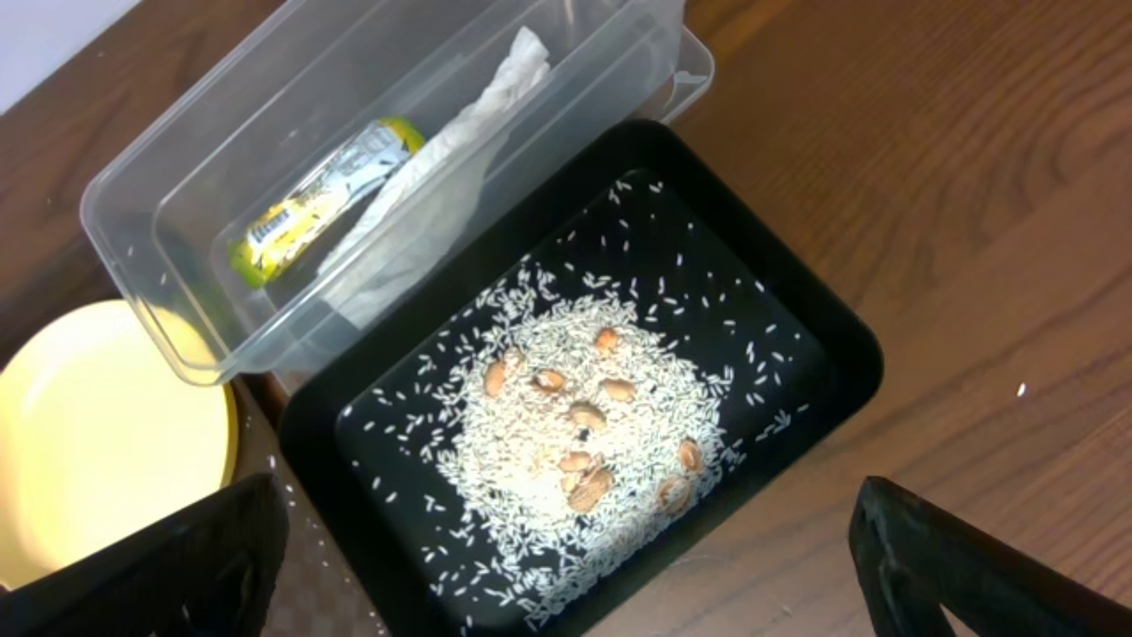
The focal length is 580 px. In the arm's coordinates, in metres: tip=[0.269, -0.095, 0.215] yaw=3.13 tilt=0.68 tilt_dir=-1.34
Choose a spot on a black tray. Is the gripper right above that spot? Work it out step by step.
Black tray: at (634, 193)
Where the gripper would land: (640, 473)
Gap right in the image ≈ 0.000 m
Gap up in the image ≈ 0.159 m
Image right, in the arm's axes = (cos(yaw), sin(yaw)) = (cos(3.13), sin(3.13)) = (-1.000, 0.012)
Image up, in the arm's axes = (-sin(yaw), cos(yaw)) = (-0.012, -1.000)
Move = gap right × image right + gap up × image up = 0.000 × (-1.000, 0.012) + 0.159 × (-0.012, -1.000) = (-0.002, -0.159) m
Goal = tip + move = (0.269, -0.095) + (-0.002, -0.159) = (0.267, -0.254) m
Distance to move = √((-0.002)² + (-0.159)²) = 0.159 m
Lined up (within 0.02 m)? 0.159 ≥ 0.02, so no
